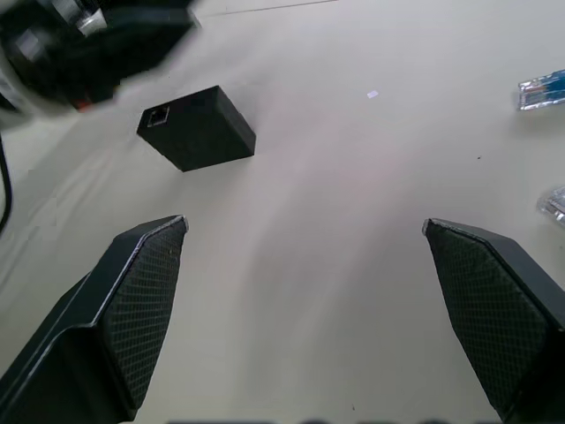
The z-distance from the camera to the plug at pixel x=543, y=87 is 14.1 centimetres.
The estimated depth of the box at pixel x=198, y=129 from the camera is 19.7 centimetres.
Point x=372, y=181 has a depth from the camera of 15.5 centimetres.
